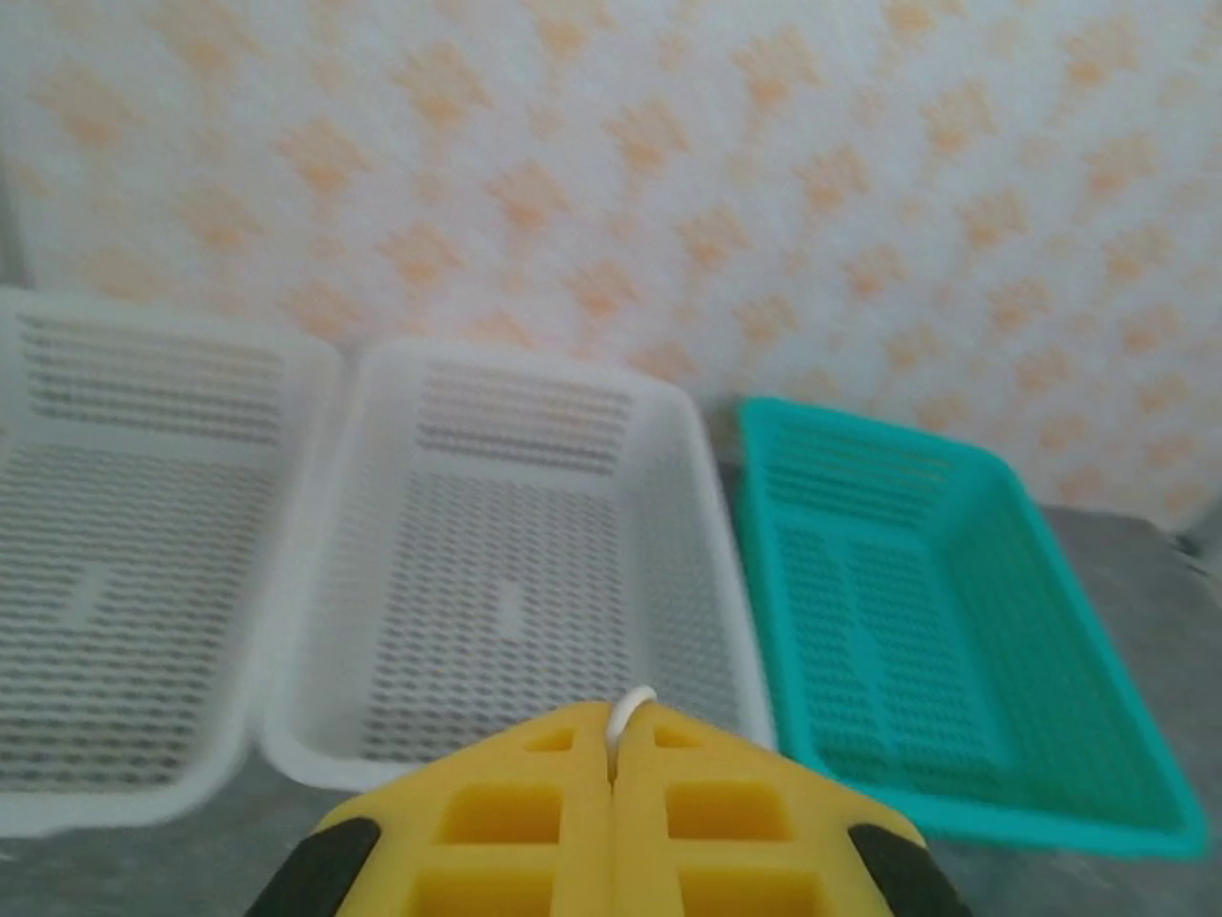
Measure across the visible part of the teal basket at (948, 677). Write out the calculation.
True span ≈ 36.1 cm
Opposite edges: (787, 404), (1027, 843)
Apparent span = √((1027 - 787)² + (843 - 404)²) = 500 px
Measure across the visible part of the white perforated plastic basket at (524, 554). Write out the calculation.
True span ≈ 27.6 cm
Opposite edges: (295, 574), (728, 528)
Apparent span = √((728 - 295)² + (574 - 528)²) = 435 px
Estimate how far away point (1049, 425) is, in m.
0.751
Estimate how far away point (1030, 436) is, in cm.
75.9
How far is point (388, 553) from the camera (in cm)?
54.9
